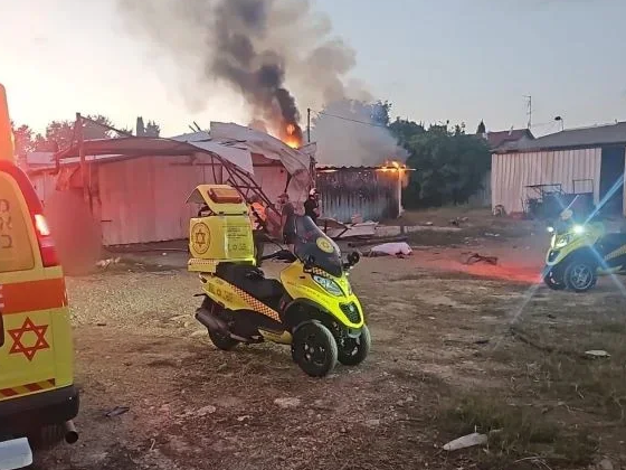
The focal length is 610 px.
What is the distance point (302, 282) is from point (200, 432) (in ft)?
5.32

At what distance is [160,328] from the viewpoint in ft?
23.4

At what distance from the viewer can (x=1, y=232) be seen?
3046 millimetres

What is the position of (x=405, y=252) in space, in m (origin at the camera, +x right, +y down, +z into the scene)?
(2.10, 0.39, 14.02)

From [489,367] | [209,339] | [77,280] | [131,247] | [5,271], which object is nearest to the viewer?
[5,271]

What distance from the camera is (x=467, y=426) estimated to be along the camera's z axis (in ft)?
13.5

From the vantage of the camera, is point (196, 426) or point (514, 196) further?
point (514, 196)

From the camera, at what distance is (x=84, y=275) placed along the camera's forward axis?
446 inches

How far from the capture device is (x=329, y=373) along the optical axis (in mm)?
5242

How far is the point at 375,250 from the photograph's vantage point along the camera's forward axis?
1424 cm

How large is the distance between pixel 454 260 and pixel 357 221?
6.77 metres

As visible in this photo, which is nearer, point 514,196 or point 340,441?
point 340,441

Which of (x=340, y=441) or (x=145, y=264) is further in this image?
(x=145, y=264)

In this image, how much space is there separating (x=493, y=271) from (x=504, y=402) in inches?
284

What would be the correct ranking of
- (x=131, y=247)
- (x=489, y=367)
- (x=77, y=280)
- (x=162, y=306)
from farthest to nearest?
(x=131, y=247)
(x=77, y=280)
(x=162, y=306)
(x=489, y=367)

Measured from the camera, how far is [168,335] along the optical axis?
22.3 ft

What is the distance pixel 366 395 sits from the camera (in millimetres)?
4790

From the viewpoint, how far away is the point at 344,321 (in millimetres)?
5193

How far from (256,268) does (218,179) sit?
1133 cm

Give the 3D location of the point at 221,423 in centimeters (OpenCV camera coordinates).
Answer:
(-64, 132, 432)

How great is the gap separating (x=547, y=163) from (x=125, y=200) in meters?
18.7

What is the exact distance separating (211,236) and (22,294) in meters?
3.10

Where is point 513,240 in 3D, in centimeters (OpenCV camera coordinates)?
(567, 14, 1741)
